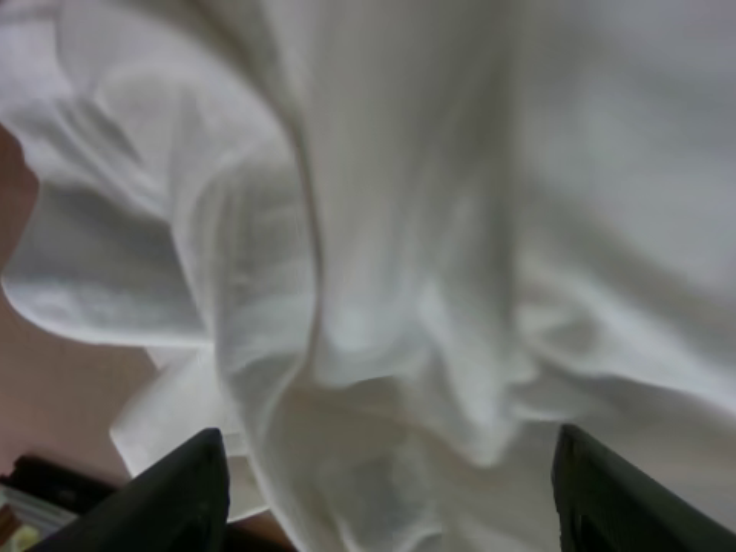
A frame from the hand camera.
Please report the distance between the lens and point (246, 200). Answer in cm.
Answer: 11.1 centimeters
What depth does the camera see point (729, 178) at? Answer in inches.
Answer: 3.5 inches
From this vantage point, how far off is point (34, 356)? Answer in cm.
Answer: 25.7 centimeters
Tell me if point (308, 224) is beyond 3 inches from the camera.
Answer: Yep
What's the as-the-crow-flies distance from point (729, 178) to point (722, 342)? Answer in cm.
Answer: 3.6 centimeters
